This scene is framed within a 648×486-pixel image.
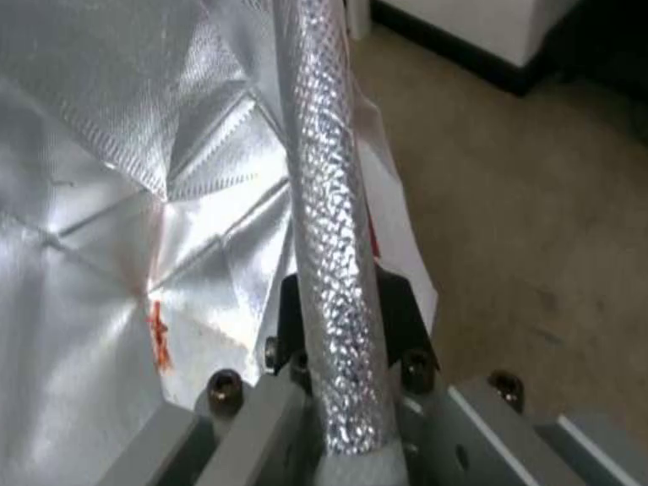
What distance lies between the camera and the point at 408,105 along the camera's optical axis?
3.111ft

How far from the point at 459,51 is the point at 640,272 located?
1.714 ft

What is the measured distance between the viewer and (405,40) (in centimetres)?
107.2

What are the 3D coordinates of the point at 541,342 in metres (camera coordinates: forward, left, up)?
(0.621, -0.323, -0.112)

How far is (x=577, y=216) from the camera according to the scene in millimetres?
737

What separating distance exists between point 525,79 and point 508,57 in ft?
0.169

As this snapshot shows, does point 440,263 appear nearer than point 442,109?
Yes

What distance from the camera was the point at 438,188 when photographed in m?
0.810

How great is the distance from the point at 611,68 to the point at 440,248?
17.34 inches

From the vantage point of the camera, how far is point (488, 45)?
926mm

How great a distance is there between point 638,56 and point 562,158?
0.695 ft

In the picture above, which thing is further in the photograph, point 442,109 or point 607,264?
point 442,109

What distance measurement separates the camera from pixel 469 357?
619 millimetres

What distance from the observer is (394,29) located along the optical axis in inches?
43.59

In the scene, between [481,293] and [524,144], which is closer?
[481,293]

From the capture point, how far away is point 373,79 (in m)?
1.012

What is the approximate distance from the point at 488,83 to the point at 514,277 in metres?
0.411

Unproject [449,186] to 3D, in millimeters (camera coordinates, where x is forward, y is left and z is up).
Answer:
(812, -242, 82)

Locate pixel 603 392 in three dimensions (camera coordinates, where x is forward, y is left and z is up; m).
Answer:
(0.570, -0.379, -0.153)

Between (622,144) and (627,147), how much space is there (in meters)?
0.010

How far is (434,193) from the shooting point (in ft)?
2.646
